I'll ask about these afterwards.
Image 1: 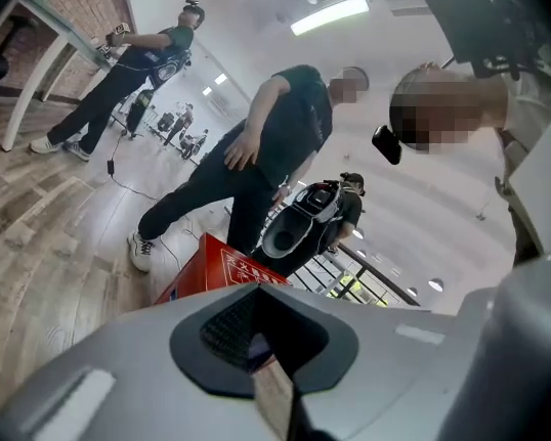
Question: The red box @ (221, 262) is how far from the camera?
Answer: In this image, the depth of the red box @ (221, 262) is roughly 28 centimetres.

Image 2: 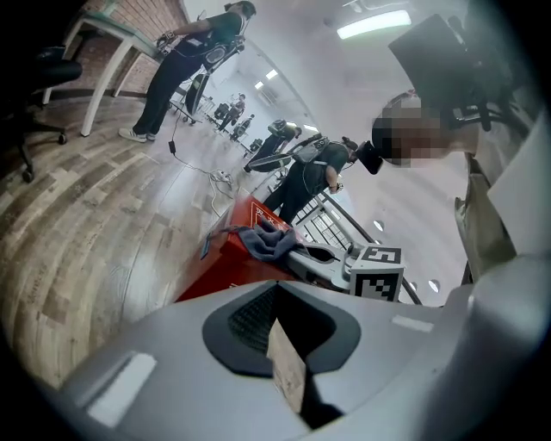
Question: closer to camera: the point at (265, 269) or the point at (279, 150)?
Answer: Of the point at (265, 269) and the point at (279, 150), nearest the camera position is the point at (265, 269).

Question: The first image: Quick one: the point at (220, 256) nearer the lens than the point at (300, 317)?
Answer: no

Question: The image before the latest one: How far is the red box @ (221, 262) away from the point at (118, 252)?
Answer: The actual distance between the red box @ (221, 262) and the point at (118, 252) is close to 77 centimetres.

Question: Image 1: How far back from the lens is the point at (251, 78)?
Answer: The image puts the point at (251, 78) at a depth of 234 centimetres.

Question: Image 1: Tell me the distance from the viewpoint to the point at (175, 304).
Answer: From where the picture was taken, the point at (175, 304) is about 7 centimetres away.

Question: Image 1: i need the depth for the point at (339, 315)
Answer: The distance between the camera and the point at (339, 315) comes out to 7 centimetres.

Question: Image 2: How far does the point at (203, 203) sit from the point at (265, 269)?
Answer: The point at (265, 269) and the point at (203, 203) sit about 105 centimetres from each other.

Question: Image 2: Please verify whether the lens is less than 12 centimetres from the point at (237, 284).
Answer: no

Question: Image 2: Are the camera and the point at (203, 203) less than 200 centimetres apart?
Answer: yes

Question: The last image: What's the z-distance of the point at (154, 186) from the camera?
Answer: The camera sees the point at (154, 186) at a depth of 71 centimetres.

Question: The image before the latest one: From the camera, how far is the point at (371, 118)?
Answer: The estimated depth of the point at (371, 118) from the camera is 256 centimetres.

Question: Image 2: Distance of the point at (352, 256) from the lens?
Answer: The distance between the lens and the point at (352, 256) is 20 centimetres.

